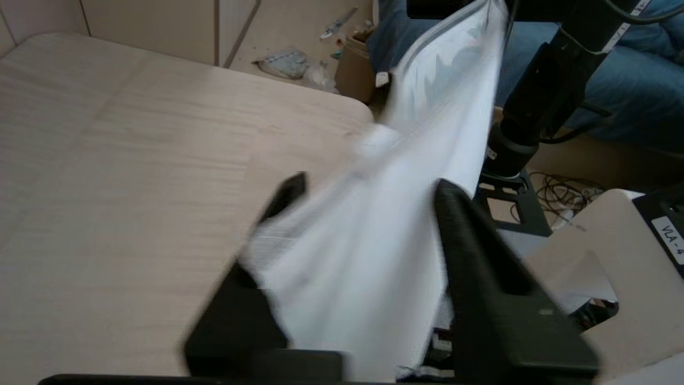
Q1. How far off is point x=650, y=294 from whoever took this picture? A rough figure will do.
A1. Looks like 25 centimeters.

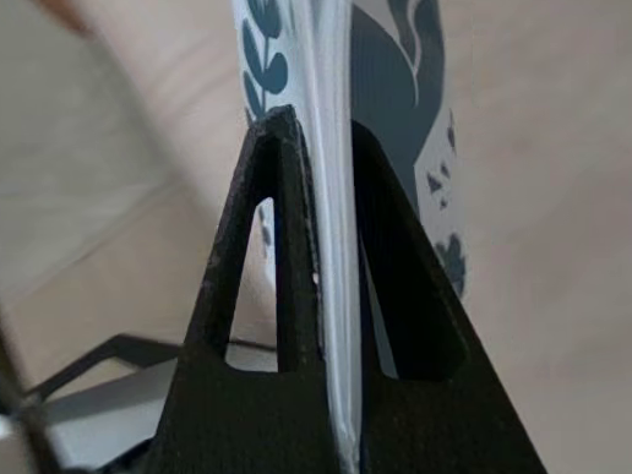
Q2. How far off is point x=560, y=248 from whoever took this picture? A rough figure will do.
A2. Looks like 25 centimeters.

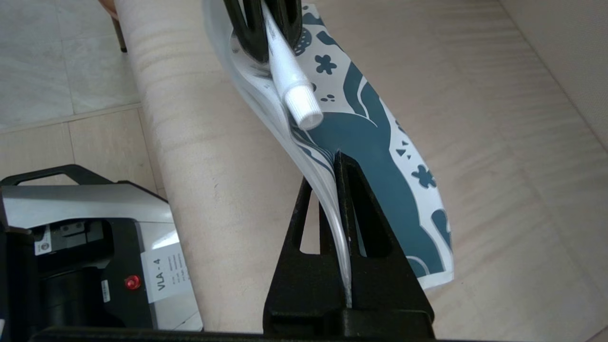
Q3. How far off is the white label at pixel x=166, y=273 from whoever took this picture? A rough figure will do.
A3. Looks like 64 centimeters.

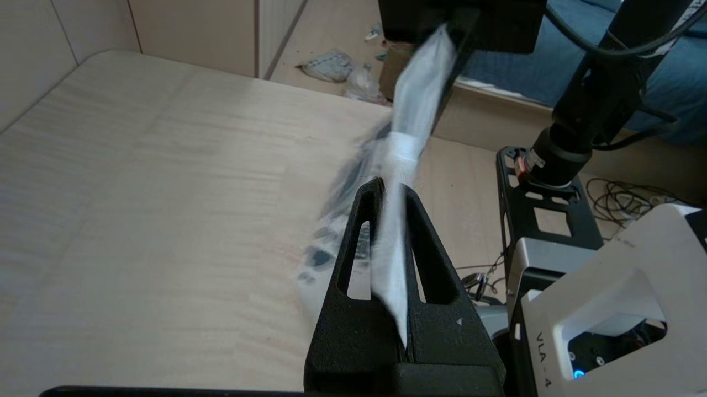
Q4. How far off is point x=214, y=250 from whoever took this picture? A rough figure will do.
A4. Looks like 27 centimeters.

